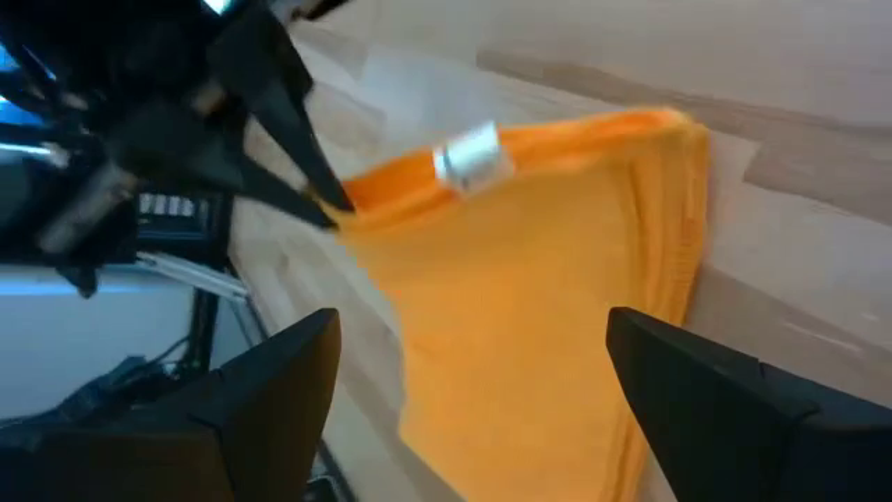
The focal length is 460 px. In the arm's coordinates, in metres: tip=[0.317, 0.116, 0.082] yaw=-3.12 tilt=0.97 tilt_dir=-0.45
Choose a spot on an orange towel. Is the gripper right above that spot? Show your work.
Orange towel: at (503, 267)
Spot straight below the gripper: (676, 307)
Gap right in the image ≈ -0.081 m
Gap up in the image ≈ 0.014 m
Image right, in the arm's axes = (cos(yaw), sin(yaw)) = (cos(-3.12), sin(-3.12)) = (-1.000, -0.022)
Image up, in the arm's axes = (-sin(yaw), cos(yaw)) = (0.022, -1.000)
Move = gap right · image right + gap up · image up = -0.081 · (-1.000, -0.022) + 0.014 · (0.022, -1.000) = (0.081, -0.012) m
New position = tip + move = (0.317, 0.116) + (0.081, -0.012) = (0.398, 0.104) m
Length of the move = √(0.081² + (-0.012)²) = 0.082 m
Lined up (within 0.02 m)? 0.082 ≥ 0.02, so no
